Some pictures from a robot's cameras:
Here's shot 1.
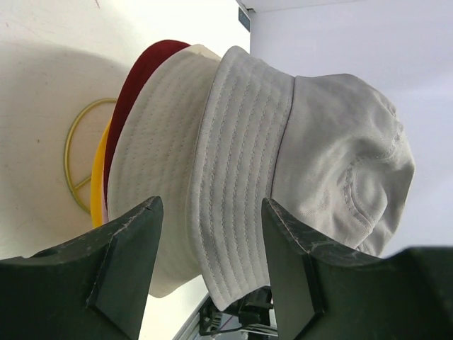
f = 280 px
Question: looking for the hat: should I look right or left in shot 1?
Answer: right

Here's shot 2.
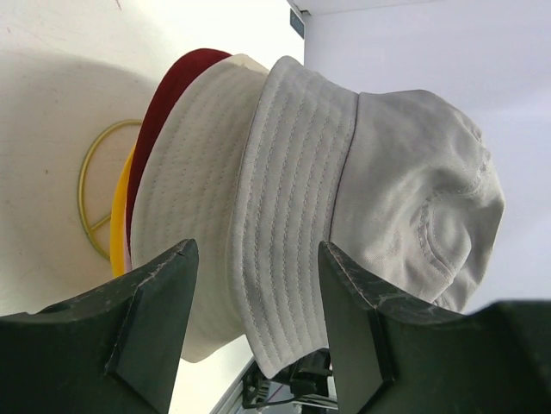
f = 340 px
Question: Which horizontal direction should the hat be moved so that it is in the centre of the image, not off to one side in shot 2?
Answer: left

